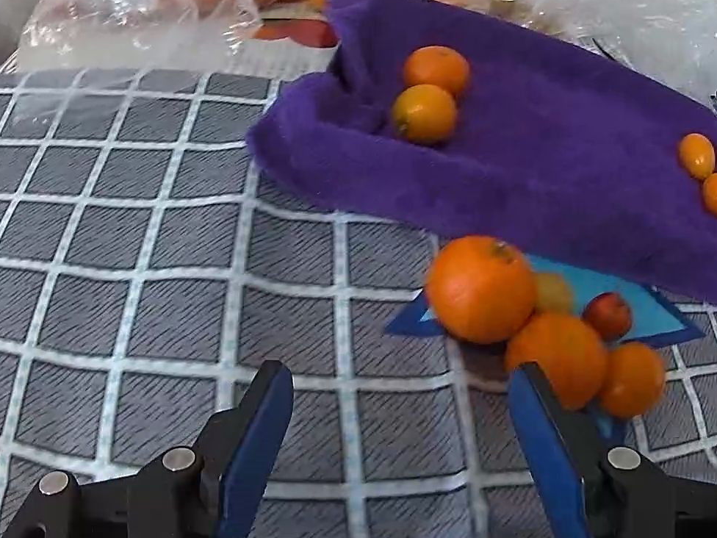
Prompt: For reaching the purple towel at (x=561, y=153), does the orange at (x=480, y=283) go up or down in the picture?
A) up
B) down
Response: A) up

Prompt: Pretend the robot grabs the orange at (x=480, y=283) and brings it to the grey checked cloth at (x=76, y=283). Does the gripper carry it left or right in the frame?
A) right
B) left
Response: B) left

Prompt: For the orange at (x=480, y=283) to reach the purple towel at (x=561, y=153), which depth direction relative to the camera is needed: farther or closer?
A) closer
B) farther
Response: B) farther

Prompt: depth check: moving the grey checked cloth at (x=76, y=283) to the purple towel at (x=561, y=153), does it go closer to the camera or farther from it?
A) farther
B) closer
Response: A) farther

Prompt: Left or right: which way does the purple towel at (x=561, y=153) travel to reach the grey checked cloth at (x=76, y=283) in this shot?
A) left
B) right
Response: A) left

